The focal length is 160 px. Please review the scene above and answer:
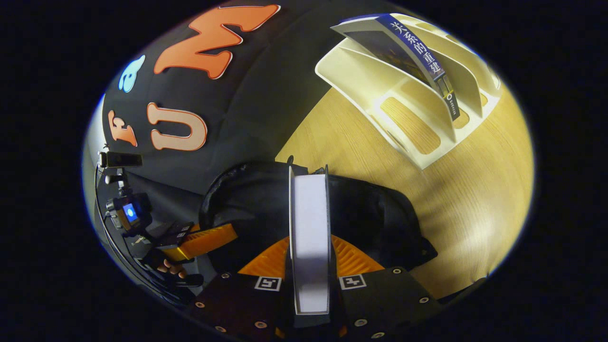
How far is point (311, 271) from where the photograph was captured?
10.9 centimetres

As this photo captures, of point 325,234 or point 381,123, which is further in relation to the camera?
point 381,123

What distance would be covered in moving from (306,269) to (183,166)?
0.85 metres

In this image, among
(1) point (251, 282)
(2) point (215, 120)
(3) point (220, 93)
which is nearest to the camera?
(1) point (251, 282)

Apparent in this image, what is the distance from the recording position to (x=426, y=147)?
7.77 inches

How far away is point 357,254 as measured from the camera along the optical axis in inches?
3.98

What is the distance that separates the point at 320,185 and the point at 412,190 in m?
0.18

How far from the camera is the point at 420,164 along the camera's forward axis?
206mm

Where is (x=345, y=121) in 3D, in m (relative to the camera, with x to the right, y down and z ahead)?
(0.117, -0.175, 0.403)

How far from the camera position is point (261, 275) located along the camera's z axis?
7.6 centimetres

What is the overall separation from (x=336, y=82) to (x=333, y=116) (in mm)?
213

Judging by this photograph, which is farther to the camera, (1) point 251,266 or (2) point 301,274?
(2) point 301,274

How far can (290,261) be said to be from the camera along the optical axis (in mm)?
101

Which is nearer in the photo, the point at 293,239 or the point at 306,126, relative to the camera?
the point at 293,239

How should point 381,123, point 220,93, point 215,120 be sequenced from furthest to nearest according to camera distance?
point 215,120
point 220,93
point 381,123

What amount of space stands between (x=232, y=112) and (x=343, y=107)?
0.40 m

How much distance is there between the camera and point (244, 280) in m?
0.06

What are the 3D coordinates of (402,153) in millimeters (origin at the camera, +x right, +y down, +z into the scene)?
(116, -30, 153)

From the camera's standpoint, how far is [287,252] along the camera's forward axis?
0.375 feet

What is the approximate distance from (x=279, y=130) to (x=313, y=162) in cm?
26.9

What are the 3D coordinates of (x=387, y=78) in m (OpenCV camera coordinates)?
(0.187, -0.250, 0.239)

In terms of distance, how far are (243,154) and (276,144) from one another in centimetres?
17.8

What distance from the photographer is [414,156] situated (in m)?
0.22
